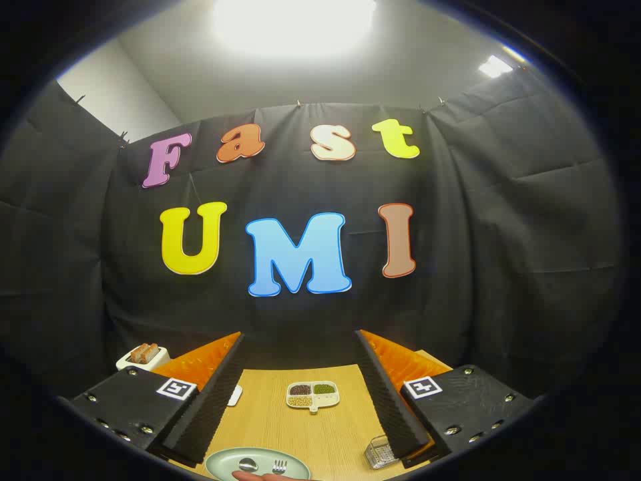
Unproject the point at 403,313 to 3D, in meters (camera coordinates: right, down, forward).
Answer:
(0.316, 0.308, 0.736)

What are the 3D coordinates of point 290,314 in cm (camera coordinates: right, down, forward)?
(-9.8, 28.9, 69.7)

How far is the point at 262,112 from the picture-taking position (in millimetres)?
817

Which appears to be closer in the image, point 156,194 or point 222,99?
point 156,194

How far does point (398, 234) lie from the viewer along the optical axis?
0.750 meters

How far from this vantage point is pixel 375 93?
5.118 ft

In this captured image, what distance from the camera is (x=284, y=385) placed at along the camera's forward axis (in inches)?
22.77

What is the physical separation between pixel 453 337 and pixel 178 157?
1.505 metres

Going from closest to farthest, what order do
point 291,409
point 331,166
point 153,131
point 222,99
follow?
point 291,409
point 331,166
point 153,131
point 222,99

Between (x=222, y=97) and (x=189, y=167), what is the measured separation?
1530 mm

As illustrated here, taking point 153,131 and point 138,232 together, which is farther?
point 153,131

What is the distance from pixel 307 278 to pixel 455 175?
0.782 meters

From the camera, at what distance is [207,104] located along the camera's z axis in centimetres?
158.9

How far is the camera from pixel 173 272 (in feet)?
2.216

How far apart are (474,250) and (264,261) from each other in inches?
31.94

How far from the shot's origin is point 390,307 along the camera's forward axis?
733 millimetres

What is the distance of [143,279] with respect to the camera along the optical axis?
0.652 meters
